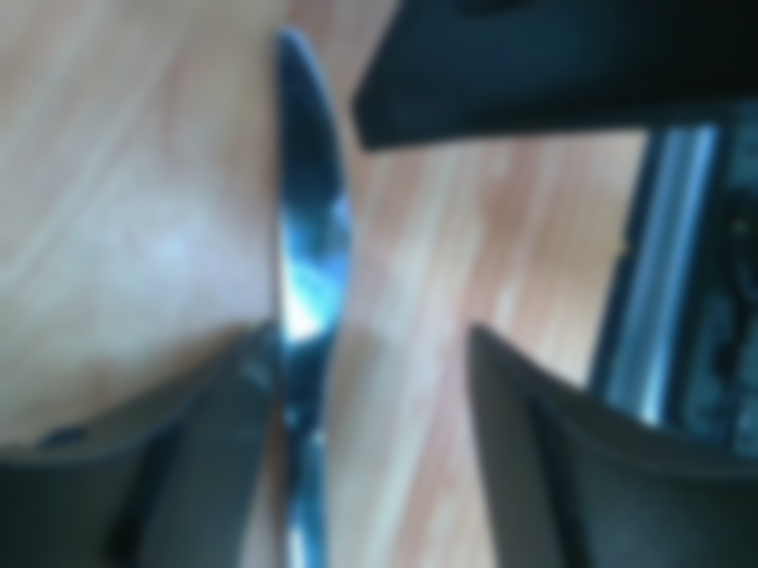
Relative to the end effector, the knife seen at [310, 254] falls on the left.
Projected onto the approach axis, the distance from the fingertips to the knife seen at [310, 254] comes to 2.4 cm.
